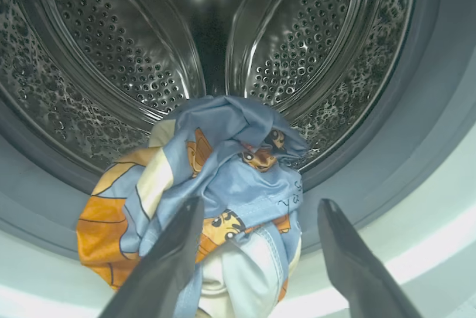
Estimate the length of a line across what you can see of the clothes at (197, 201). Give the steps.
Real size ≈ 16.7 cm
Opposite edges: (124, 156), (296, 263)
Size in the image = √((296 − 124)² + (263 − 156)²) = 203 px
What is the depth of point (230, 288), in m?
0.21
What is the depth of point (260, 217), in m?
0.21
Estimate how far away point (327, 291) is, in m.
0.29
